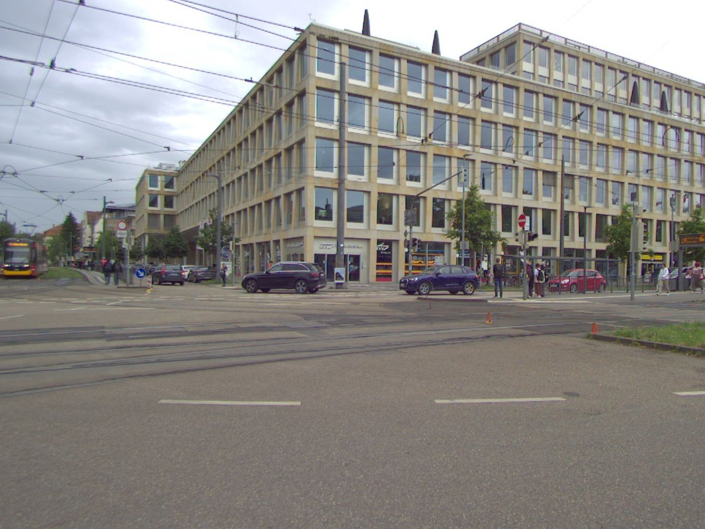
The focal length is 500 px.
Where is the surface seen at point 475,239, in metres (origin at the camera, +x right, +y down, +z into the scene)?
(9.37, -1.83, 37.84)

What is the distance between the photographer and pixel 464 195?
123 feet

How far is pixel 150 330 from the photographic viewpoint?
34.5 ft

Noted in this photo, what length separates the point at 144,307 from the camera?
49.8 ft

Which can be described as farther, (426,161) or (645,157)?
(645,157)

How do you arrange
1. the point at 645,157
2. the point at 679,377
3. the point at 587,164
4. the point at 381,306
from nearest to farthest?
the point at 679,377, the point at 381,306, the point at 587,164, the point at 645,157

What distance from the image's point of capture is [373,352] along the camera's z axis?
26.9 ft

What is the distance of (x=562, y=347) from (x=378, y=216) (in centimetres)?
4087

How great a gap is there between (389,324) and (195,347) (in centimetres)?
489

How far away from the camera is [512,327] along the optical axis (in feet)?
37.8

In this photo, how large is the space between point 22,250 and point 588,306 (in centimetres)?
4631

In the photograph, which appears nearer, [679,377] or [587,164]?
[679,377]

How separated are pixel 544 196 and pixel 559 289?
88.3ft

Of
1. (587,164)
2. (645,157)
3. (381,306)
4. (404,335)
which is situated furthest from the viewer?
(645,157)

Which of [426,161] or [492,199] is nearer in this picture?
[426,161]

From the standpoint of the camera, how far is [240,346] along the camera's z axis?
8567 mm

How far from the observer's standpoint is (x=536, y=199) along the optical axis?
49583 millimetres

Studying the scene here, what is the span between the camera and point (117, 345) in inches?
340

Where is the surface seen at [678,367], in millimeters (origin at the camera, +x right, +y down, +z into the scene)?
(4745, 1436, 7161)

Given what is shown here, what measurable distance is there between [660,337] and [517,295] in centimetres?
1393

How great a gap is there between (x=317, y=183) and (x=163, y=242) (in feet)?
89.7

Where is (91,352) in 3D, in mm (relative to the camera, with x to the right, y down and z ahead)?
(-4047, 1316, 7919)

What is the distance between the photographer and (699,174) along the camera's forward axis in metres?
63.4
